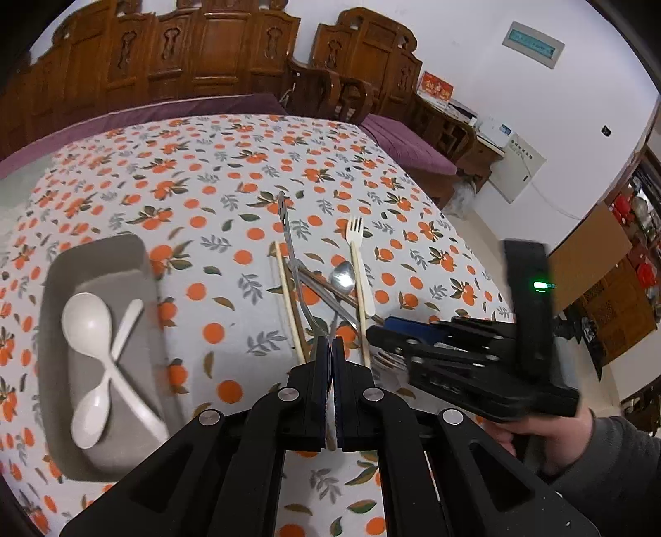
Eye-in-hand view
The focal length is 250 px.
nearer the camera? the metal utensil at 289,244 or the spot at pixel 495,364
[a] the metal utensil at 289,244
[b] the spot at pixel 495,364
b
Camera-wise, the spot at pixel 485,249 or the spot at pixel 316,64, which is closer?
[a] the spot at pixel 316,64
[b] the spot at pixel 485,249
a
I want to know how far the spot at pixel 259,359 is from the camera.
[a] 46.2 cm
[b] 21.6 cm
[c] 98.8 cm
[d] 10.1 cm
b
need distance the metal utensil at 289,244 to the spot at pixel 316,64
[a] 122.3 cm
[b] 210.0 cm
a
